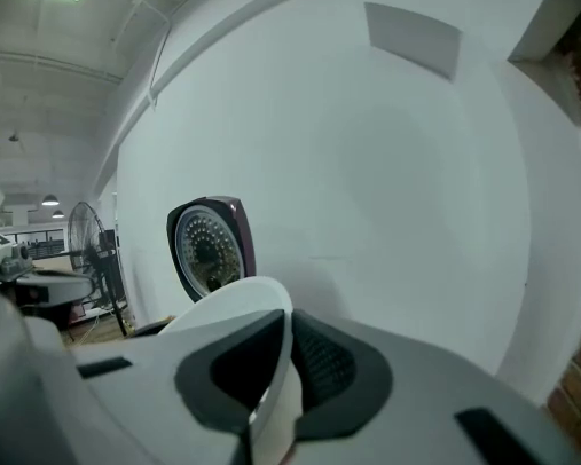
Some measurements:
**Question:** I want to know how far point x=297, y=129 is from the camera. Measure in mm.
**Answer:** about 428 mm

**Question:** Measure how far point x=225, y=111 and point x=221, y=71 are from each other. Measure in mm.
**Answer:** about 239 mm

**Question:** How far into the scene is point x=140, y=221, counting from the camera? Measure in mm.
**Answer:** about 954 mm

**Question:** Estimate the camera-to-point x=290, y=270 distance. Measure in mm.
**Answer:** about 477 mm

